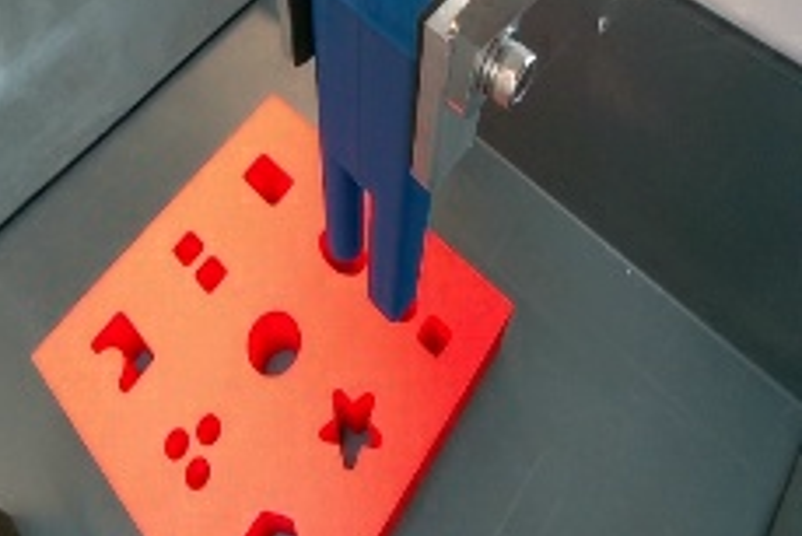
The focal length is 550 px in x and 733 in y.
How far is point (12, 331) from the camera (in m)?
0.422
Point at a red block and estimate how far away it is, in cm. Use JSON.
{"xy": [152, 282], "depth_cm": 37.7}
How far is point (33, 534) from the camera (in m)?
0.356
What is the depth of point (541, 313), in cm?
40.4
